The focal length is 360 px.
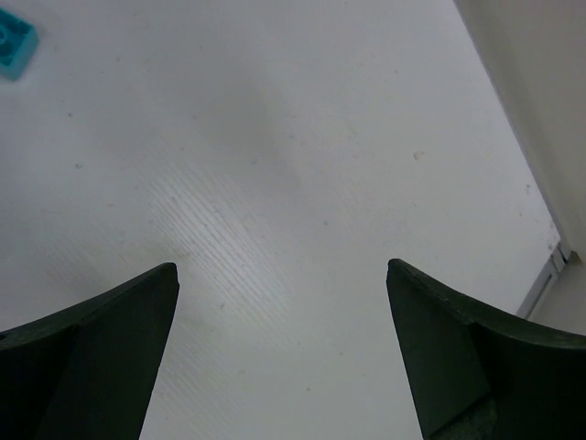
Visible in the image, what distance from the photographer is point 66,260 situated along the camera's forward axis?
239mm

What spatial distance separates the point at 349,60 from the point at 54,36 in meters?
0.250

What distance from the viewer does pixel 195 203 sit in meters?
0.282

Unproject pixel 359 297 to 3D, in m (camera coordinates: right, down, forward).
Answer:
(0.063, 0.073, 0.356)

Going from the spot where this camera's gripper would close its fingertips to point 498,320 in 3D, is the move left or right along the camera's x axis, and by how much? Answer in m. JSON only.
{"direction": "right", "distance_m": 0.052}

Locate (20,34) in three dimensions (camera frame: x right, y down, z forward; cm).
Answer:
(-16.5, -11.3, 21.5)

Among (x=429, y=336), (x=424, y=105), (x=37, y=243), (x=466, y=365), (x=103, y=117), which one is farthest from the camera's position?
(x=424, y=105)

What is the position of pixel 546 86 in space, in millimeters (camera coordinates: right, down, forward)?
(328, -177, 467)

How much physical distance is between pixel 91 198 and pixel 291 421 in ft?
0.801

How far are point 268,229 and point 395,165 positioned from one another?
16.3cm

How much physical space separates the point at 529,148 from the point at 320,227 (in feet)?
1.232

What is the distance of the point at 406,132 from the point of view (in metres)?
0.396

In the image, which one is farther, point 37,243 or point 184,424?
point 184,424

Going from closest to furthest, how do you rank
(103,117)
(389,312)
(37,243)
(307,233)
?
1. (37,243)
2. (103,117)
3. (307,233)
4. (389,312)

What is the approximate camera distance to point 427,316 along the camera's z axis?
0.103 meters

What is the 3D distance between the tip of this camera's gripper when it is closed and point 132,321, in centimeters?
6.1

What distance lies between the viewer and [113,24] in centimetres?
25.9

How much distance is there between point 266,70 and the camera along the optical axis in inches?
12.46

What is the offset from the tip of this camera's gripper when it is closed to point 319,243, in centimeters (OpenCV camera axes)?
(2.7, 0.0, 18.6)

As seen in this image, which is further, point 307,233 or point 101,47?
point 307,233

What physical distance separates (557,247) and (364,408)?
16.54 inches

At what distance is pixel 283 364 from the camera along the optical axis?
313 mm

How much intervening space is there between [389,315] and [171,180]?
25.1cm

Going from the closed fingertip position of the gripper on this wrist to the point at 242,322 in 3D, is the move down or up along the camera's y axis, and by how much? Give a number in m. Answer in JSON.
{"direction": "down", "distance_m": 0.062}

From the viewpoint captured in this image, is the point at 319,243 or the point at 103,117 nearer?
the point at 103,117

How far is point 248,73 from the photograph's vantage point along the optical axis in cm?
30.8

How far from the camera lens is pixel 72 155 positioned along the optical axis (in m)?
0.244
